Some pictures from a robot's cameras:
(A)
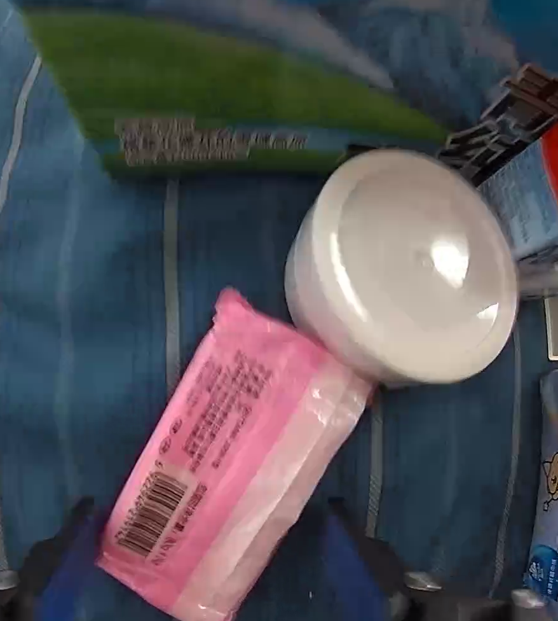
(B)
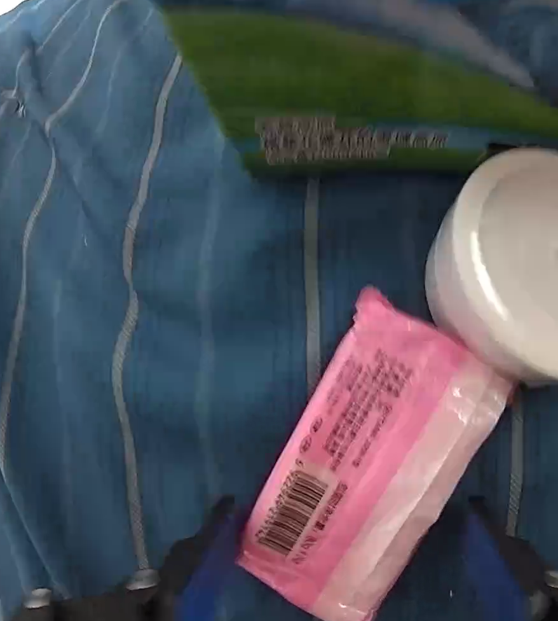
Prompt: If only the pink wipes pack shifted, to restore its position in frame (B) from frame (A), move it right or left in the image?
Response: right

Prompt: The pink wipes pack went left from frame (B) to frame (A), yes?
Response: yes

